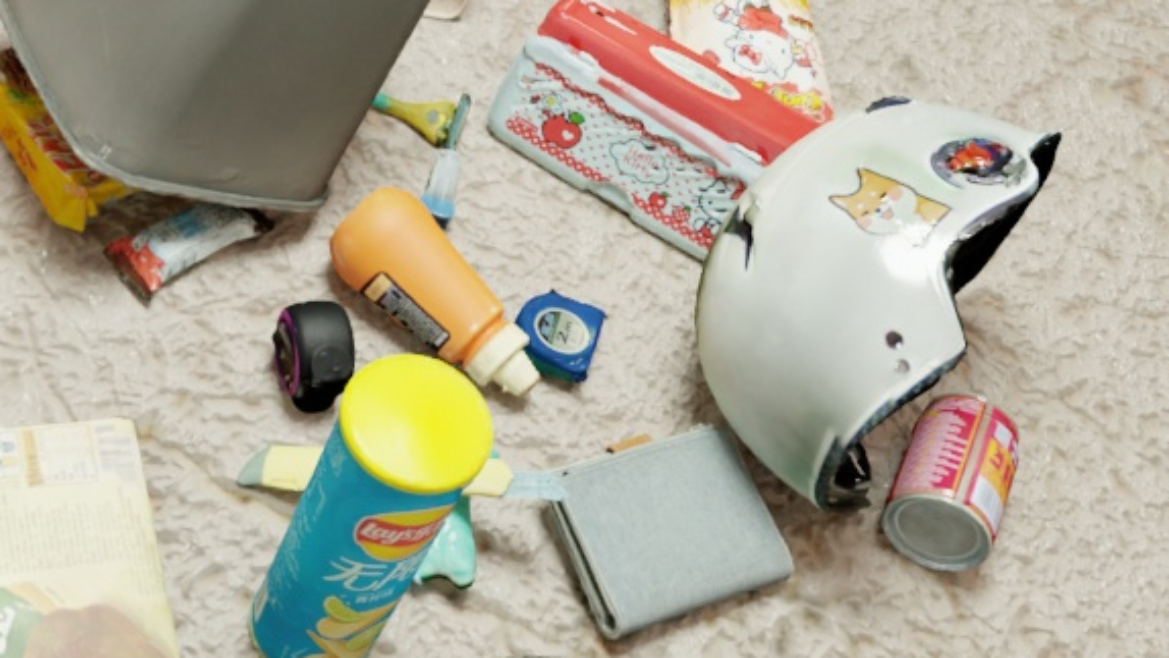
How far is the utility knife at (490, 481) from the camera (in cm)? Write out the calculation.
Opposite edges: (242, 467), (563, 475)
Physical size across the line of sight ~ 17.7 cm
Size in pixels = sqrt((563 - 242)**2 + (475 - 467)**2) = 321 px
Focal length ~ 1870 px
Depth = focal length * physical size / size in pixels = 1870 * 17.7 / 321 = 103.1 cm
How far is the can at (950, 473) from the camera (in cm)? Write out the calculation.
Opposite edges: (983, 399), (923, 567)
Physical size across the line of sight ~ 10.9 cm
Size in pixels = sqrt((983 - 923)**2 + (567 - 399)**2) = 178 px
Depth = focal length * physical size / size in pixels = 1870 * 10.9 / 178 = 114.5 cm
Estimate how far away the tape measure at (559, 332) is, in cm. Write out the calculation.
Opposite edges: (515, 319), (597, 347)
Physical size across the line of sight ~ 5.3 cm
Size in pixels = sqrt((597 - 515)**2 + (347 - 319)**2) = 87 px
Depth = focal length * physical size / size in pixels = 1870 * 5.3 / 87 = 113.9 cm
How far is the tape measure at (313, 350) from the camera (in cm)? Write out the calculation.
Opposite edges: (313, 300), (313, 413)
Physical size across the line of sight ~ 6.4 cm
Size in pixels = 413 - 300 = 113 px
Depth = focal length * physical size / size in pixels = 1870 * 6.4 / 113 = 105.9 cm
